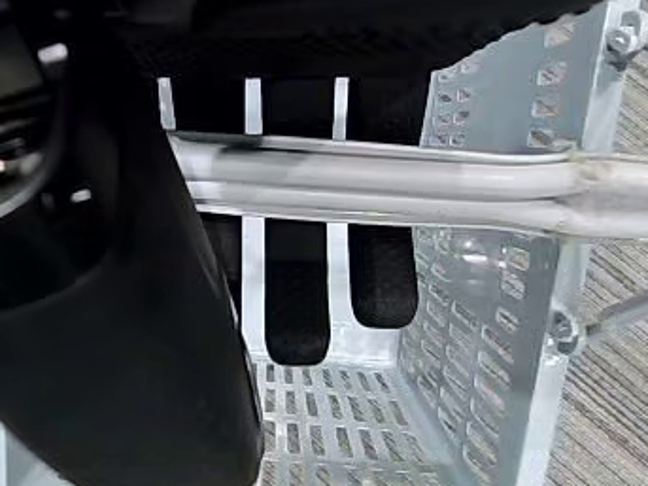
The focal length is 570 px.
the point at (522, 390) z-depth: 26.7 cm
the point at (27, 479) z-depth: 22.4 cm
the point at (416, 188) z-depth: 10.3 cm
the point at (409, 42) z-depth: 7.3 cm
